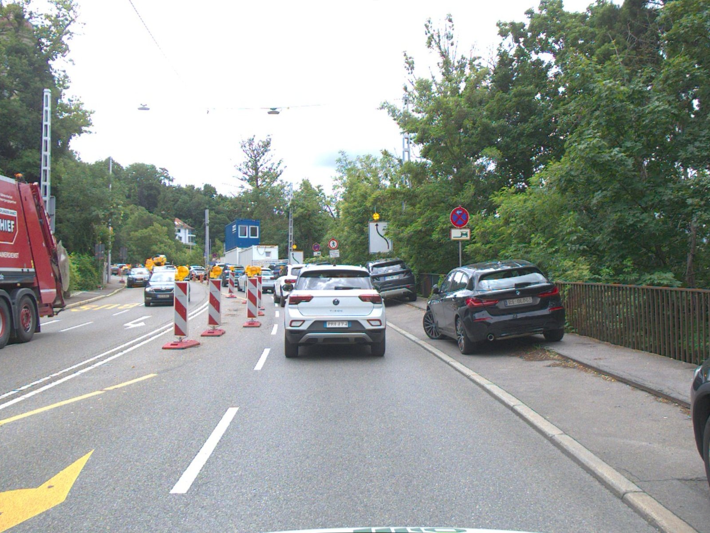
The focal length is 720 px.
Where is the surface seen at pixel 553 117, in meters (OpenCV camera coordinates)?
(7.82, -5.61, 28.09)

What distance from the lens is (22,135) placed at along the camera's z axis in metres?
48.9

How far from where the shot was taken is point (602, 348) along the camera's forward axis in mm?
11033

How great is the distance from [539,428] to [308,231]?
6707 cm

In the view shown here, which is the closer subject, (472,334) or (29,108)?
(472,334)

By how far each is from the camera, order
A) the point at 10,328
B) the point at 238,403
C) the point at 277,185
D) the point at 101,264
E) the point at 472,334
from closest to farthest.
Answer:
the point at 238,403
the point at 472,334
the point at 10,328
the point at 101,264
the point at 277,185

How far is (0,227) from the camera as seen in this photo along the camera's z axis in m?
14.9

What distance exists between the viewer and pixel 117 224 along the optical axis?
52.8 meters

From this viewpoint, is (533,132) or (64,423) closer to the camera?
(64,423)

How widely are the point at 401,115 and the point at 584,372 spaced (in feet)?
70.4

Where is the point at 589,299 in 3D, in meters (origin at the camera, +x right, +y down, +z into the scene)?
(4.44, 0.59, 13.47)

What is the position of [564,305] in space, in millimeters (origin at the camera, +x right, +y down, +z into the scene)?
(3480, 613, 11818)

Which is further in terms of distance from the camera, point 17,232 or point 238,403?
point 17,232

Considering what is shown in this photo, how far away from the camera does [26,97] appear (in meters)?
47.9

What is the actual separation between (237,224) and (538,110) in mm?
50389

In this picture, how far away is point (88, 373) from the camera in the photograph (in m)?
10.9

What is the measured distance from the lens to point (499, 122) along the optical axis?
29.6 metres

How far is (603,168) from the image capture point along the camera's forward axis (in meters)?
14.6

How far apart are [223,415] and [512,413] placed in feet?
9.99

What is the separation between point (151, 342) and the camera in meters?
15.5

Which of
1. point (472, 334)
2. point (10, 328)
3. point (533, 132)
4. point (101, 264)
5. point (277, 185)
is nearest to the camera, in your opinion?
point (472, 334)

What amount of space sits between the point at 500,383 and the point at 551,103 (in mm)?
22587

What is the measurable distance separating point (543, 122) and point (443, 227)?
580 centimetres
